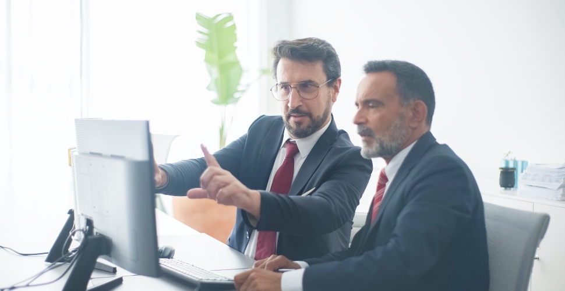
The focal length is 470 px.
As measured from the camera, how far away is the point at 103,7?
4293 mm

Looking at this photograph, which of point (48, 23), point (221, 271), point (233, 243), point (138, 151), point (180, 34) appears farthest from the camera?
point (180, 34)

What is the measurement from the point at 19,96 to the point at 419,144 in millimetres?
3564

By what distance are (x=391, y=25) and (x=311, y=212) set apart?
2.76 m

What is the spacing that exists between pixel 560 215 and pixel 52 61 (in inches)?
151

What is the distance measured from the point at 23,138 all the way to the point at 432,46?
3322 mm

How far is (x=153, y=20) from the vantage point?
455cm

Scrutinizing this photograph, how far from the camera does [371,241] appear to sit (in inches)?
52.6

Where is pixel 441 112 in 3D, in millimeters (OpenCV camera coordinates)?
(1152, -242, 3385)

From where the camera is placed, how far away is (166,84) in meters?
4.64

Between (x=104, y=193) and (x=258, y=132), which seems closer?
(x=104, y=193)

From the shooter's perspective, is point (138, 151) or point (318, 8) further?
point (318, 8)

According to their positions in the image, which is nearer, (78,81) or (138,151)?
(138,151)

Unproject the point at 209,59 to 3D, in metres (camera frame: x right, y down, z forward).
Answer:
(-0.63, -0.75, 4.06)

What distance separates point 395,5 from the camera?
3.79 meters

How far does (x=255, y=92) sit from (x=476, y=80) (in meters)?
2.72

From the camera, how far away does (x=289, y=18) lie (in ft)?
17.6

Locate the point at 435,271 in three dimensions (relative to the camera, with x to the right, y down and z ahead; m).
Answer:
(0.38, 0.31, 1.16)

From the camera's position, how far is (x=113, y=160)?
1111 millimetres

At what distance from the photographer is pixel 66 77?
405 centimetres

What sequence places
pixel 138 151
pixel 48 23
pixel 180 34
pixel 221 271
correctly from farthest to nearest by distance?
pixel 180 34
pixel 48 23
pixel 221 271
pixel 138 151

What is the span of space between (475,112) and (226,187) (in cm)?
236

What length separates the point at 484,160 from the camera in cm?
308
